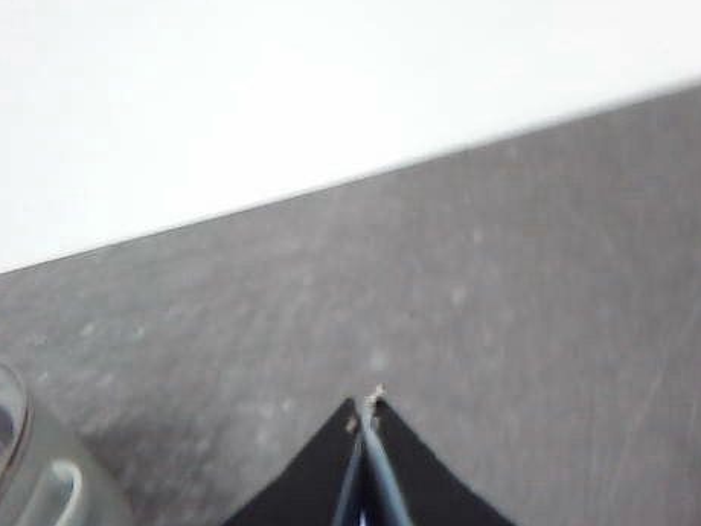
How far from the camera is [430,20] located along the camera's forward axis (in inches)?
28.11

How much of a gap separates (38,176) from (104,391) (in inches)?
15.25

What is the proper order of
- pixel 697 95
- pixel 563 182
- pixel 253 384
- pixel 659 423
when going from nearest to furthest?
pixel 659 423 < pixel 253 384 < pixel 563 182 < pixel 697 95

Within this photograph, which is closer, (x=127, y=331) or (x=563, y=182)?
(x=563, y=182)

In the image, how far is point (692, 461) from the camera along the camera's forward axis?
35.6cm

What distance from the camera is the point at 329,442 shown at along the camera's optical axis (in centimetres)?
10.6

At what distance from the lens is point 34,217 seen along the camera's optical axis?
0.92 meters

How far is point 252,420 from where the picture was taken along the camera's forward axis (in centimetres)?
51.3

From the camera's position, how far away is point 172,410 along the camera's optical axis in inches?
21.98

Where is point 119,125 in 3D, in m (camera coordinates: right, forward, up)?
(-0.274, 0.829, 0.163)

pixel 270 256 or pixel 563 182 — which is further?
pixel 270 256

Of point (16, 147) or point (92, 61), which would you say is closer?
point (92, 61)

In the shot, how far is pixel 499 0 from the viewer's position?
0.69 meters

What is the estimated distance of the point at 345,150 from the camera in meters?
0.81

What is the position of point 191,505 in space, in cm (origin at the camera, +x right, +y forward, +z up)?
(-10.7, 46.3, -16.4)

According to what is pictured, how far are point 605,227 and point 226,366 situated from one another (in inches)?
13.12

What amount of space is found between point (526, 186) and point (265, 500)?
1.968 feet

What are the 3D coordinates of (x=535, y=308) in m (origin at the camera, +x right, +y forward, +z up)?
(0.136, 0.502, -0.034)

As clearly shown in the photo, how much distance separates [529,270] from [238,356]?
25.4 cm

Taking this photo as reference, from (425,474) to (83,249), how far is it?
91.9 cm

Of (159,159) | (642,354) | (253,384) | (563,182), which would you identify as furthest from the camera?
(159,159)

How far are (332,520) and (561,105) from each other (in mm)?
725

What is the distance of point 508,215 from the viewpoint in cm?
62.1
